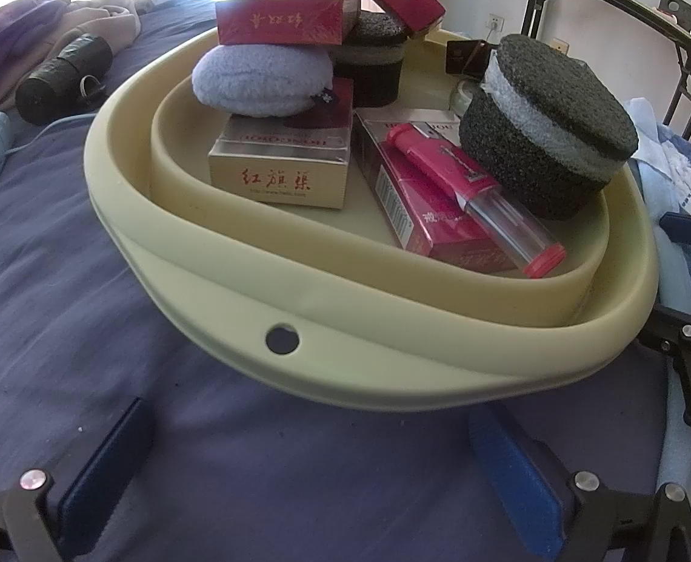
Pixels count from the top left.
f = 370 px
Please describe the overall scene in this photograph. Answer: A pale yellow plastic basin rests on dark blue fabric and holds several small boxes, dark round items with a lighter middle layer, a fluffy pale object and a pink tube with a clear section. Blue-padded gripper fingers are visible near the lower edge of the view. Other fabrics and a pale wall can be seen in the background.
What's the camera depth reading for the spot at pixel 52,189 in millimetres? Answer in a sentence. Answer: I'd estimate 156 mm.
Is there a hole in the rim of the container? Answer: Yes, there is a round hole in the rim.
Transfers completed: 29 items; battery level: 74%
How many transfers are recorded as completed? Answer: 29 items
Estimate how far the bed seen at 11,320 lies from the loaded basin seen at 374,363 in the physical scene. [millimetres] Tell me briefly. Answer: Approximately 152 mm.
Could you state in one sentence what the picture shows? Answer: The picture shows a pale yellow basin filled with small boxes and assorted objects on a dark blue cloth surface, with robotic gripper fingers in the foreground.
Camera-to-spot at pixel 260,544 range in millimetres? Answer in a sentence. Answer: It's 81 mm away.
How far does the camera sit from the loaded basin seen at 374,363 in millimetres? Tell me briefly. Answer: Close to 67 mm.
